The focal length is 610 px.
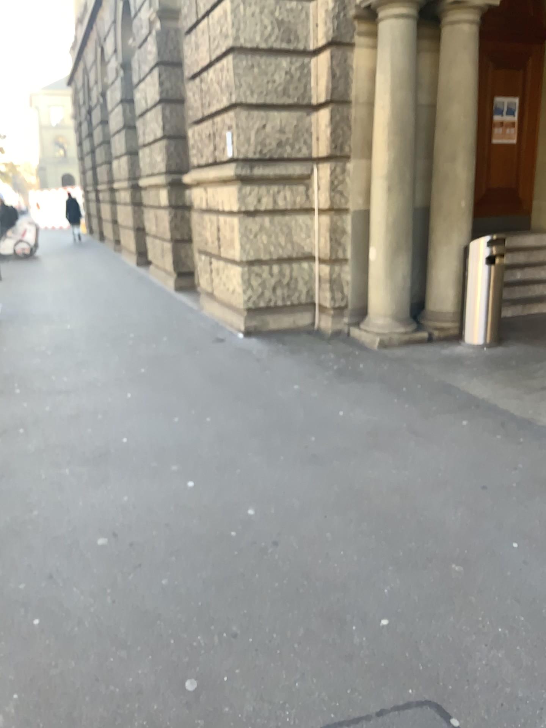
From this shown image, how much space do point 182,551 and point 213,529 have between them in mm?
224

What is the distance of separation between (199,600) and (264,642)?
343mm

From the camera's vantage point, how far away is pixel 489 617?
2246 mm

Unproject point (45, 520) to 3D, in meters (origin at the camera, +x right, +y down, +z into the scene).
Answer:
(-1.09, 0.79, 2.94)

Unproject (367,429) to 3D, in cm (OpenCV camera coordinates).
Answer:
(62, 48, 397)

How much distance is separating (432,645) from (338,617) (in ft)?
1.12

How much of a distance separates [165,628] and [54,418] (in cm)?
239

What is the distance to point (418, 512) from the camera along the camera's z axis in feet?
9.73

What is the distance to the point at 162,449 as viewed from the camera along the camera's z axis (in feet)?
12.2

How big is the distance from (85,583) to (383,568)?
122cm

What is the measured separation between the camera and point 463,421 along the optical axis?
4.03 meters

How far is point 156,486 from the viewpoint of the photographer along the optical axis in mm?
3268

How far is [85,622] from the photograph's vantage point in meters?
2.23

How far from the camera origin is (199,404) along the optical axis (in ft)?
14.6

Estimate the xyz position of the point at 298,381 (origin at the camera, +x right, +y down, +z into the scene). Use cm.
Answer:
(21, 20, 489)

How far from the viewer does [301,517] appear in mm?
2941

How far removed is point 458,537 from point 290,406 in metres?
1.83

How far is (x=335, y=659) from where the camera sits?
2.05 meters
